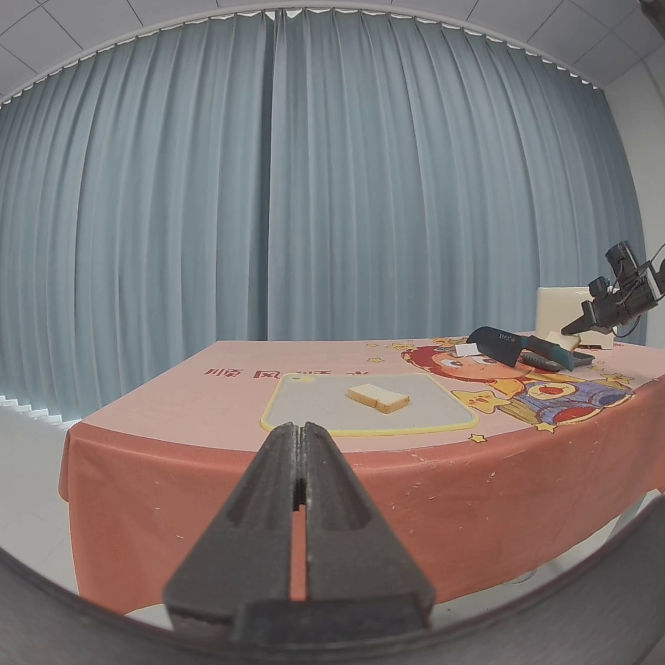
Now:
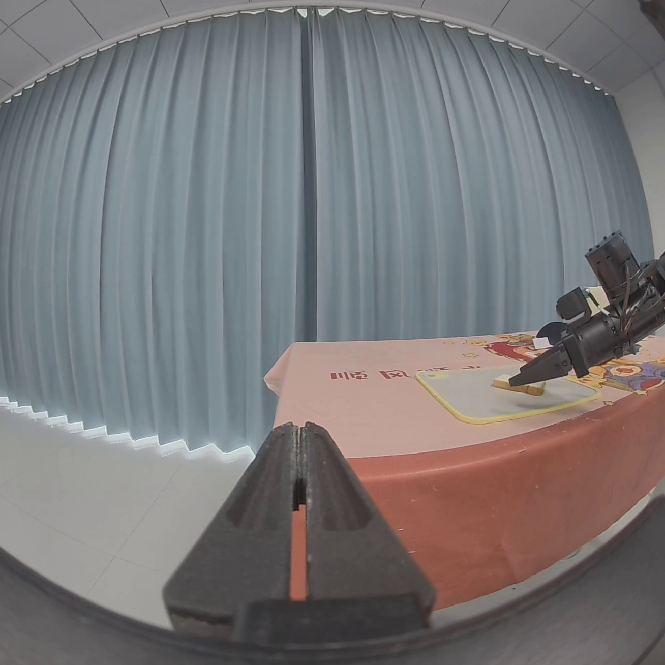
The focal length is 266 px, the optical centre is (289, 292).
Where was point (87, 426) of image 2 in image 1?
[65, 418]
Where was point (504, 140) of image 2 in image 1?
[474, 135]
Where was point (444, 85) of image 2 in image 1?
[410, 81]
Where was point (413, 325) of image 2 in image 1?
[369, 325]
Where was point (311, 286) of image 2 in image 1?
[264, 286]
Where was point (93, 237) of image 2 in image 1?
[69, 239]
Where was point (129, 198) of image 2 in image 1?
[101, 202]
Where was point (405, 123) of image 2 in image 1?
[367, 121]
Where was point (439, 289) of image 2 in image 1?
[397, 289]
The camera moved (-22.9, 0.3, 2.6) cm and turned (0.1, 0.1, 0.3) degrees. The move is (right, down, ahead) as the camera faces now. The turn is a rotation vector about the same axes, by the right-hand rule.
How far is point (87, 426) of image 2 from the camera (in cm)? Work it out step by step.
In image 1: (65, 418)
Lens distortion: too large to triangulate
Depth by eye ≈ 131.5 cm
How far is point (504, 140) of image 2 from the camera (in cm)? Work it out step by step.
In image 1: (474, 135)
Lens distortion: too large to triangulate
Depth by eye ≈ 121.4 cm
